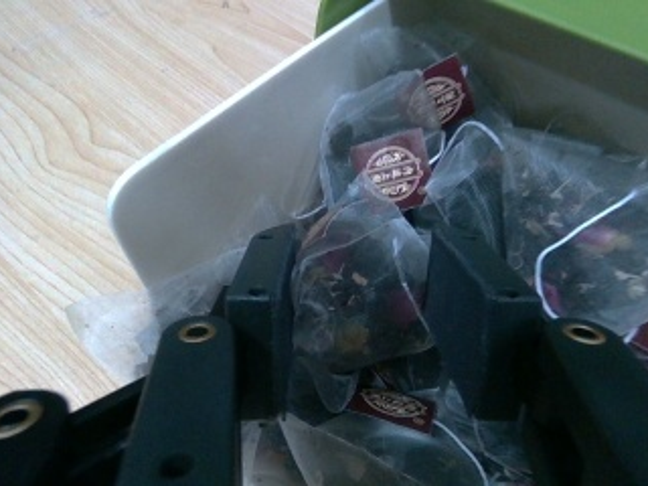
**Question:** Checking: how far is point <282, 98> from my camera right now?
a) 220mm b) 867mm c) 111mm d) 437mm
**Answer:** c)

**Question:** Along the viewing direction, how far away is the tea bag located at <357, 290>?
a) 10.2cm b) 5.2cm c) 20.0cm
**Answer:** a)

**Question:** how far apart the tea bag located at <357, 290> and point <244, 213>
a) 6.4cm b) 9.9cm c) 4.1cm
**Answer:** c)

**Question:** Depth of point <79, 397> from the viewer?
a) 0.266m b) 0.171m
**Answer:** b)

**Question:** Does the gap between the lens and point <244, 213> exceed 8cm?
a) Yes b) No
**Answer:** a)

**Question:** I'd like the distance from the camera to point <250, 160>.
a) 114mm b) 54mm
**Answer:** a)

